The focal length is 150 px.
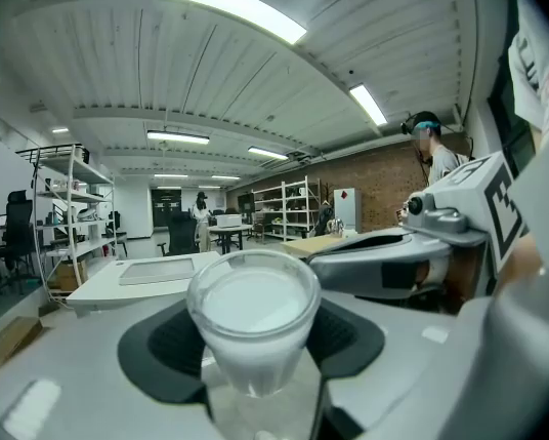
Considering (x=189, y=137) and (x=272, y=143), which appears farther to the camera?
(x=272, y=143)

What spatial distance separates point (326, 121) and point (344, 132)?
0.564 metres

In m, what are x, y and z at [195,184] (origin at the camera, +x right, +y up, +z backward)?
(-2.440, 1.117, -4.305)

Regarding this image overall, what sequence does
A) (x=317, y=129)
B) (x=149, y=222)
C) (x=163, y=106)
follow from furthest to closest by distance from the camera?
(x=149, y=222) > (x=317, y=129) > (x=163, y=106)

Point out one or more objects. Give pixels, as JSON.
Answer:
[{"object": "cup", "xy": [252, 314]}]

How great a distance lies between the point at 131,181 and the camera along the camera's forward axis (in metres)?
3.605

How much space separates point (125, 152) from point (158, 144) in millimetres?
776

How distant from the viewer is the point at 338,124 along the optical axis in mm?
2231

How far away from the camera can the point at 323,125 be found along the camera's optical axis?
227.8 cm

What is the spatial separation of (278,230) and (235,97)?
10.815ft

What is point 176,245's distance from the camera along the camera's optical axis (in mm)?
1711

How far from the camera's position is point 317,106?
1.775m

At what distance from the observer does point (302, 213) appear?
12.826ft

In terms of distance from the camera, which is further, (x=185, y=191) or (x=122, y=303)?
(x=185, y=191)

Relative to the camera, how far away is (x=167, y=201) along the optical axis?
443.3 centimetres

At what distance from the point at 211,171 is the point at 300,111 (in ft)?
11.020

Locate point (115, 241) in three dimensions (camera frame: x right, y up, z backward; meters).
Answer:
(-2.634, -0.387, -1.784)

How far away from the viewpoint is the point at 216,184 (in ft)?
14.544
